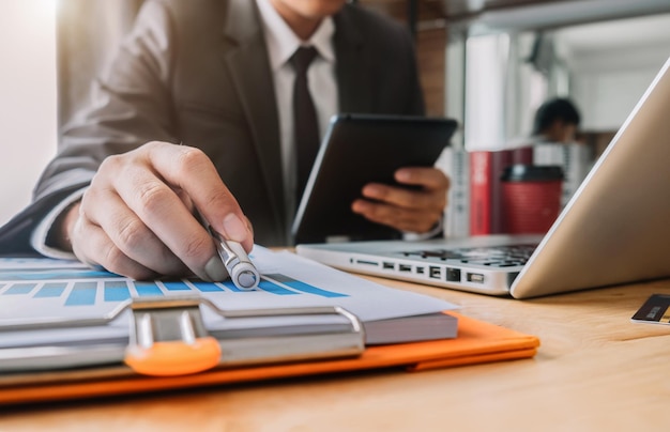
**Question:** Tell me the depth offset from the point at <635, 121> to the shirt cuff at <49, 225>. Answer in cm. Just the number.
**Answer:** 19.7

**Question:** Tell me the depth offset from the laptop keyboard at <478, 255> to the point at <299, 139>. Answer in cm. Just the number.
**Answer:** 61.4

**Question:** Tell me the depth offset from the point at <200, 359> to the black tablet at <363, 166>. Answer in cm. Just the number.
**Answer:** 52.1

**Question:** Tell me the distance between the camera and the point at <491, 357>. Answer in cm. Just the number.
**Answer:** 52.1

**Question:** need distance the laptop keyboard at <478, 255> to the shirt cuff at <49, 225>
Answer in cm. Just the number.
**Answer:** 33.7

